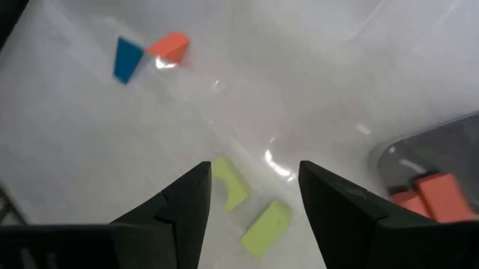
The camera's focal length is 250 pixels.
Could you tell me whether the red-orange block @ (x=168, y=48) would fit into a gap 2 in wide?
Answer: yes
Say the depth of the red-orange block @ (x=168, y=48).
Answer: 12.5 in
